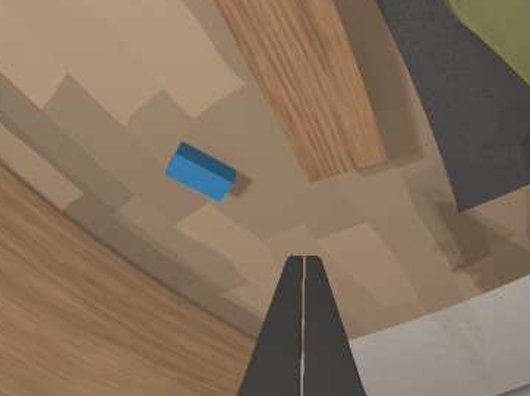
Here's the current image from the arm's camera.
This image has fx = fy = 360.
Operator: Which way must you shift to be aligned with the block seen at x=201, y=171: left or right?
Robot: left
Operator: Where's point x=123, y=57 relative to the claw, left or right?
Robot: left
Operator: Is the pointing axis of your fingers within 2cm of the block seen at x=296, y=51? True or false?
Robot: false
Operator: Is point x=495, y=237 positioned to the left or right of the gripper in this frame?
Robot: right
